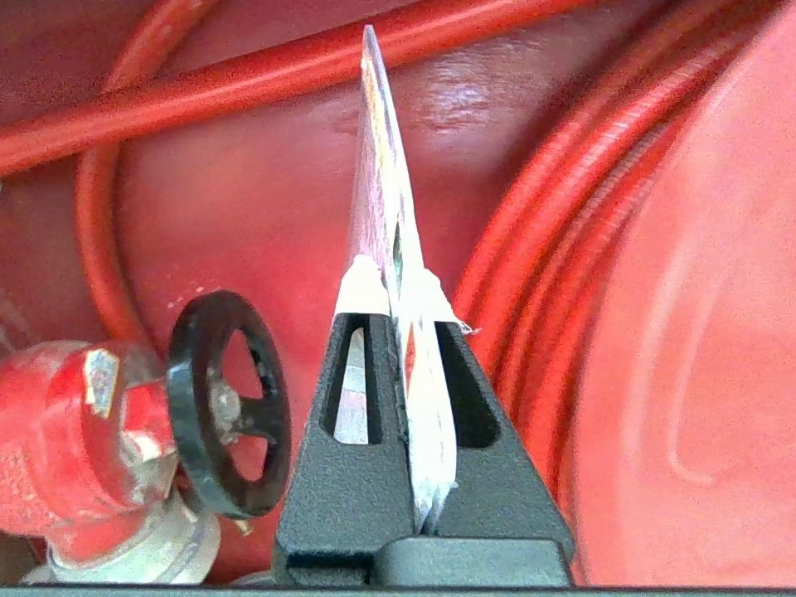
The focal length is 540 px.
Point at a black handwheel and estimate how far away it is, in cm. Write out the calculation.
Pixel: (218, 316)
Endpoints: (208, 294), (249, 518)
Span in pixels = √((249 - 208)² + (518 - 294)²) = 228 px
True span ≈ 10.2 cm
Depth = focal length · true span / span in pixels = 540 · 10.2 / 228 = 24.2 cm
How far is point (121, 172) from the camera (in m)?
0.323
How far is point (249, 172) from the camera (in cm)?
31.6
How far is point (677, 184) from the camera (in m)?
0.187
